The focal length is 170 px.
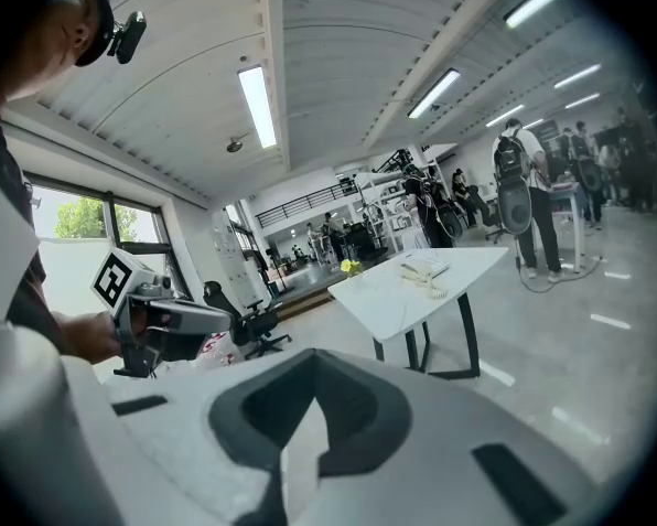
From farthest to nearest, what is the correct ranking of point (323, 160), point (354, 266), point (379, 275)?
point (323, 160) → point (379, 275) → point (354, 266)

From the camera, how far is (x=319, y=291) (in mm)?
3372

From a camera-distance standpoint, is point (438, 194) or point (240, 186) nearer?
point (438, 194)

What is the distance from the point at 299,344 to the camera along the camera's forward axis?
6.287 feet

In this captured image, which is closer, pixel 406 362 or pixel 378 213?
pixel 406 362

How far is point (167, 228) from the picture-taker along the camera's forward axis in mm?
1842

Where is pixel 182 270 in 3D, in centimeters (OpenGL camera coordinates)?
(-213.5, -9.6, -193.8)

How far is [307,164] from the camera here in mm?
3323

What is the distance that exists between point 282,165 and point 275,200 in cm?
188.9

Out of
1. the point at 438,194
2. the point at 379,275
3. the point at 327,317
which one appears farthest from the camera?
the point at 327,317

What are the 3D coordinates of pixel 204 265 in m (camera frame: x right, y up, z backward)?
(-1.750, -0.019, -2.007)

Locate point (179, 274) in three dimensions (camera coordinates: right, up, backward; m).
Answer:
(-2.160, -0.142, -1.892)

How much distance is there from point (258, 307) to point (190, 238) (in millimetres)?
1642

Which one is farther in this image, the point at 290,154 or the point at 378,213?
the point at 378,213

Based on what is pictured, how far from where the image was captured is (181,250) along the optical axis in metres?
1.92

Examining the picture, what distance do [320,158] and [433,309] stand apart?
12.660 ft

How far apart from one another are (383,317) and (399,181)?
3.75 meters

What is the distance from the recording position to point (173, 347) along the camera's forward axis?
14.4 centimetres

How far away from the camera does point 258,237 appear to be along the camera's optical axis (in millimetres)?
4898

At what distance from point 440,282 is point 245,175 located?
11.769ft

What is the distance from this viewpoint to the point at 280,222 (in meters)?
4.94

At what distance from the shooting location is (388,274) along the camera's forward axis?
88.5 cm

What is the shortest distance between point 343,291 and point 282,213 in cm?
461.2
